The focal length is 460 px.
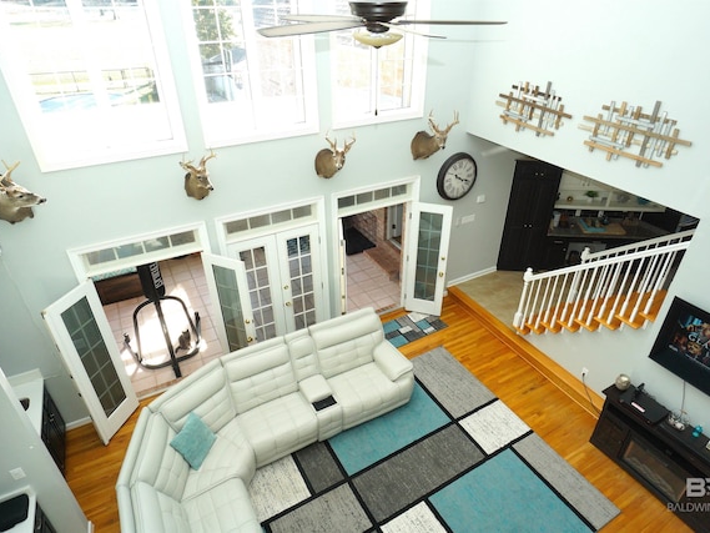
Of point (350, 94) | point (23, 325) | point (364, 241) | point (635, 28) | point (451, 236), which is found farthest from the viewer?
point (364, 241)

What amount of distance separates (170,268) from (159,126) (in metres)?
4.42

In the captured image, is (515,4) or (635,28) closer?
(635,28)

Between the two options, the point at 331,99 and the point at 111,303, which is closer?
the point at 331,99

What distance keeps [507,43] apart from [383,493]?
5.31 metres

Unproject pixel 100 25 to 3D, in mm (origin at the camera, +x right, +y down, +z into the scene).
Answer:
(-2298, -2178, 4208)

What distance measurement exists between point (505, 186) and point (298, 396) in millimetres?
4647

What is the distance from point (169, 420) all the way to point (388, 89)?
15.2 feet

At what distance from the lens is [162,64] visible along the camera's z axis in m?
4.40

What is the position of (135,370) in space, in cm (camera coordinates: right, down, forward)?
(-300, 142, 634)

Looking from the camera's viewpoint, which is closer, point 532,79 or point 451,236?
point 532,79

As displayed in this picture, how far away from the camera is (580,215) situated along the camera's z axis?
7.89 m

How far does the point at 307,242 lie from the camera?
6072 millimetres

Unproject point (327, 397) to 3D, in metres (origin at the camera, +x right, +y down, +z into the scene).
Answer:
(-0.30, 1.47, 5.14)

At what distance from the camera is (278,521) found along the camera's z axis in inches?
173

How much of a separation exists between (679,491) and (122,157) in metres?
6.33

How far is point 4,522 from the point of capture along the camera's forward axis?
353cm

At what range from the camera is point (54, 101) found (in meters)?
4.32

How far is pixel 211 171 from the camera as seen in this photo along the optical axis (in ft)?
16.5

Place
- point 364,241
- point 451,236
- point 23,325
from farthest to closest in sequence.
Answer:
point 364,241
point 451,236
point 23,325

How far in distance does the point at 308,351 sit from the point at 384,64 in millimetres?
3693

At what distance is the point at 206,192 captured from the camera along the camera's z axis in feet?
16.1

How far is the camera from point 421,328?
6930 millimetres
